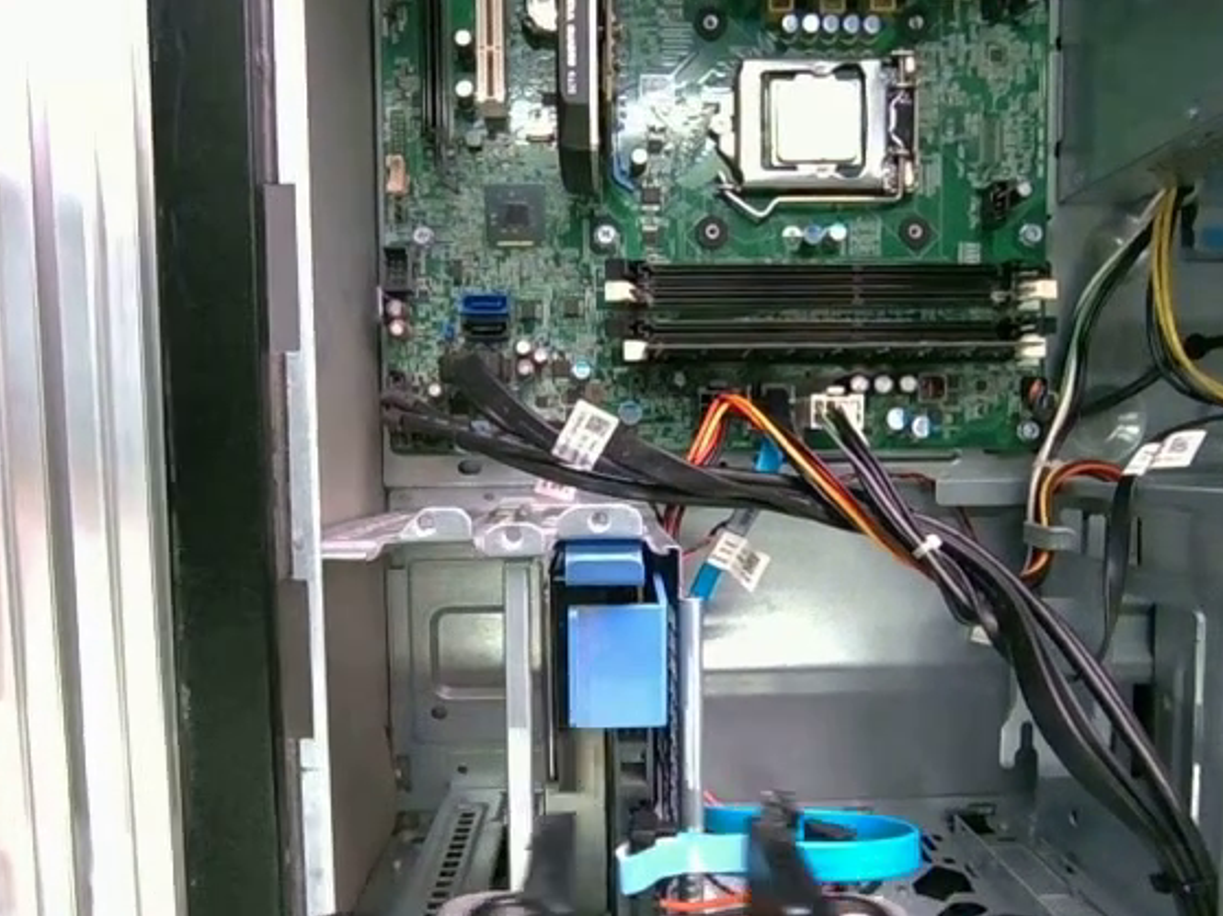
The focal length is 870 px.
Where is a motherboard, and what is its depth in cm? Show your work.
Pixel: (671, 191)
Opposite edges: (380, 213), (1046, 213)
Apparent span = 1046 − 380 = 666 px
Actual span ≈ 24.6 cm
Depth = focal length × actual span / apparent span = 870 × 24.6 / 666 = 32.1 cm
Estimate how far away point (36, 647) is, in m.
0.341
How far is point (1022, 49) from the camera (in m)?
0.317
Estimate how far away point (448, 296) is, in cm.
31.5
